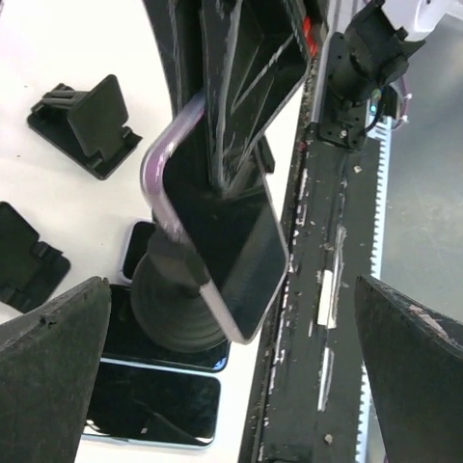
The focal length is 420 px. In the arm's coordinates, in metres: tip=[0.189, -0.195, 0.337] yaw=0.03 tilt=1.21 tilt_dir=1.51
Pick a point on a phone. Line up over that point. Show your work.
Phone: at (228, 226)
Where the gripper would land: (171, 338)
Error right in the picture ≈ 0.010 m
Error up in the picture ≈ 0.042 m
Picture right, in the arm's axes = (cos(yaw), sin(yaw)) = (cos(0.03), sin(0.03)) = (1.000, 0.030)
Picture up, in the arm's axes = (-sin(yaw), cos(yaw)) = (-0.030, 1.000)
Move = error right * picture right + error up * picture up = 0.010 * (1.000, 0.030) + 0.042 * (-0.030, 1.000) = (0.009, 0.042) m
New position = tip + move = (0.189, -0.195) + (0.009, 0.042) = (0.198, -0.153) m
Distance to move = sqrt(0.009^2 + 0.042^2) = 0.043 m
Lined up to begin with (within 0.02 m)? 0.043 >= 0.02, so no
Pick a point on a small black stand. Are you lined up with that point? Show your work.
Small black stand: at (77, 120)
Where the gripper would land: (171, 338)
Error right in the picture ≈ -0.101 m
Error up in the picture ≈ 0.204 m
Picture right, in the arm's axes = (cos(yaw), sin(yaw)) = (cos(0.03), sin(0.03)) = (1.000, 0.030)
Picture up, in the arm's axes = (-sin(yaw), cos(yaw)) = (-0.030, 1.000)
Move = error right * picture right + error up * picture up = -0.101 * (1.000, 0.030) + 0.204 * (-0.030, 1.000) = (-0.107, 0.201) m
New position = tip + move = (0.189, -0.195) + (-0.107, 0.201) = (0.082, 0.006) m
Distance to move = sqrt((-0.107)^2 + 0.201^2) = 0.228 m
Lined up (within 0.02 m)? 0.228 >= 0.02, so no
